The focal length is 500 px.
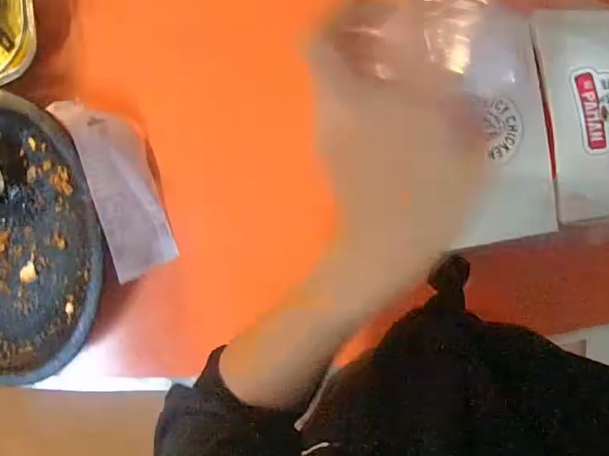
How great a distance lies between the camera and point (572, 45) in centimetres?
34.3

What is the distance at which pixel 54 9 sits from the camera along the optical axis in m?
0.529

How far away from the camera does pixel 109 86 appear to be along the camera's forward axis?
1.770 feet

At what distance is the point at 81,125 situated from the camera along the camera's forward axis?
1.582ft

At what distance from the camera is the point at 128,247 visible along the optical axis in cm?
52.3

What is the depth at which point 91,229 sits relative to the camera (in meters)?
0.505

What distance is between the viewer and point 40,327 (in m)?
0.532

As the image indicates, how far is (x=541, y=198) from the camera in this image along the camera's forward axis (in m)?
0.361

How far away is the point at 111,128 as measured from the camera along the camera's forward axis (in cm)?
51.0
